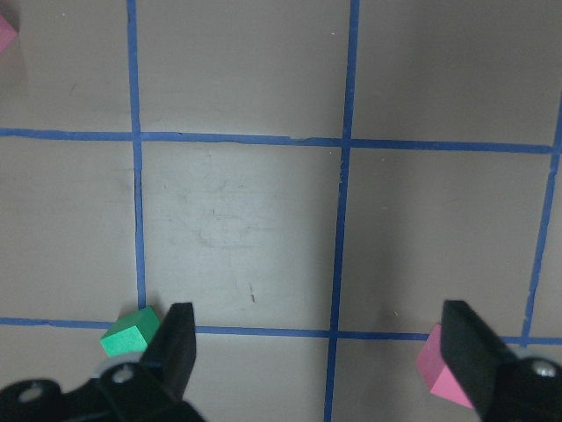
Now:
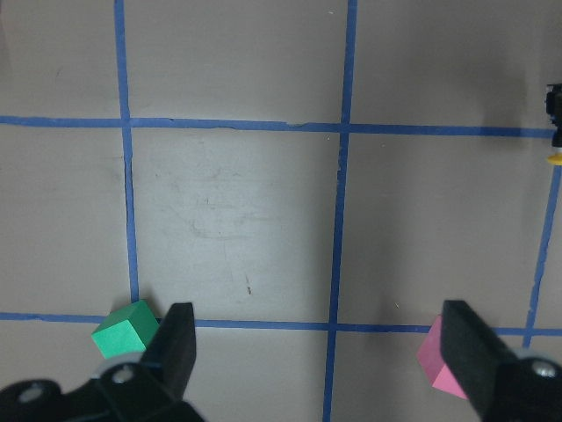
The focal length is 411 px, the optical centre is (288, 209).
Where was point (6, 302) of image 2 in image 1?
[17, 308]
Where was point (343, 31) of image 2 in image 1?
[345, 50]
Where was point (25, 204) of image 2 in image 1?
[38, 213]
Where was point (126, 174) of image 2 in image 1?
[136, 185]
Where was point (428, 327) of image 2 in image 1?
[427, 335]
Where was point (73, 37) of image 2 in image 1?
[87, 55]
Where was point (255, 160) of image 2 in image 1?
[259, 173]
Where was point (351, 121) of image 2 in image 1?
[352, 136]
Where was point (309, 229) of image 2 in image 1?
[311, 240]
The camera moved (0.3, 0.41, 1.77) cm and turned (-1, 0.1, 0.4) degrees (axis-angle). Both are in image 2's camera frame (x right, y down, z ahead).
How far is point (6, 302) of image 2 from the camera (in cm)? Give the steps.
In image 1: (17, 308)
Lens distortion: small
With the camera's turn undone = (17, 308) rotated by (1, -0.1, -0.4) degrees = (18, 302)
Shift in x = 18 - 6 = 12 px
Pixels from centre = 18 - 288 = -270 px
Depth = (focal length · move right - pixels from centre · move ahead) / shift = (411 · 0.3 - (-270) · 1.77) / 12 = (123.3 - (-477.9)) / 12 = 601.2 / 12 = 50.1 cm
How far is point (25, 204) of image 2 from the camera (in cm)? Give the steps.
In image 1: (38, 213)
Lens distortion: small
With the camera's turn undone = (38, 213) rotated by (1, -0.1, -0.4) degrees = (37, 208)
Shift in x = 37 - 25 = 12 px
Pixels from centre = 37 - 288 = -251 px
Depth = (focal length · move right - pixels from centre · move ahead) / shift = (411 · 0.3 - (-251) · 1.77) / 12 = (123.3 - (-444.27)) / 12 = 567.57 / 12 = 47.3 cm
